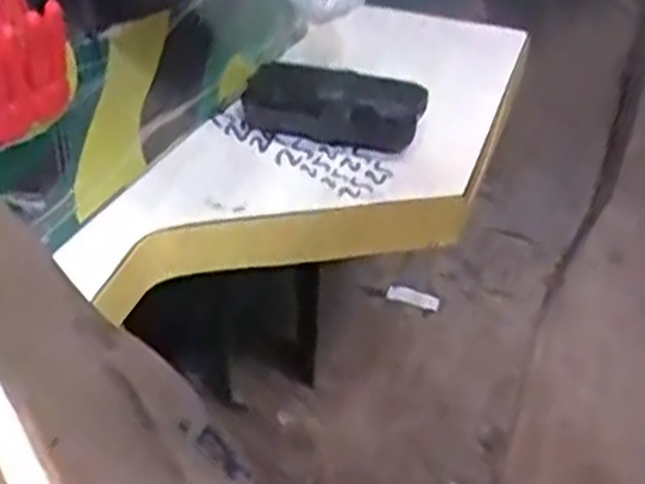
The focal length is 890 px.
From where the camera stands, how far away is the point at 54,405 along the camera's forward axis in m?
0.11

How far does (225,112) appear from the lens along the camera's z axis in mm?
575

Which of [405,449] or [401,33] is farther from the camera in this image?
[405,449]

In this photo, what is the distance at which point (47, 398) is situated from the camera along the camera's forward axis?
109 mm

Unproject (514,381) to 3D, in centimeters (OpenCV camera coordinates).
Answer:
(27.6, 20.1, 128.9)

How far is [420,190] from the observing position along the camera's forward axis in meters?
0.51

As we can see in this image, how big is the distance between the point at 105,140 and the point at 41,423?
1.287ft

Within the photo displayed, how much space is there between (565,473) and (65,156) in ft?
3.33

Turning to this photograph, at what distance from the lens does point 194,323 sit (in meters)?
1.17

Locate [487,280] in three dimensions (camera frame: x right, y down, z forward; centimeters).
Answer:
(28.1, 6.6, 152.3)

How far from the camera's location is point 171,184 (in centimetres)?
54.1

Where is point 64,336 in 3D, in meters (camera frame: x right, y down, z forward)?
(-0.033, 0.012, 0.112)

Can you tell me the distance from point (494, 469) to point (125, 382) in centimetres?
113.3

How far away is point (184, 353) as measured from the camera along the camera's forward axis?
119.1 centimetres

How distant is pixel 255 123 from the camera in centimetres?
56.1

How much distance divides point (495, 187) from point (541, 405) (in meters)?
0.47

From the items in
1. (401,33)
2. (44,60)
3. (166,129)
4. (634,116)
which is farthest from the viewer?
(634,116)

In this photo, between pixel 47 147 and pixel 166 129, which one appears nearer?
pixel 47 147

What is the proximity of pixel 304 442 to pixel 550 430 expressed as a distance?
0.35 meters

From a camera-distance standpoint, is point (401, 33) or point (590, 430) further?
point (590, 430)

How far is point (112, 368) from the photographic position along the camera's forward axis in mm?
113

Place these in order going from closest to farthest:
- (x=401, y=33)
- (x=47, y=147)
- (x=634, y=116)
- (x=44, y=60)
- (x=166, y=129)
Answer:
(x=44, y=60)
(x=47, y=147)
(x=166, y=129)
(x=401, y=33)
(x=634, y=116)

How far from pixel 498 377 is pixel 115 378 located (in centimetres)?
122.9
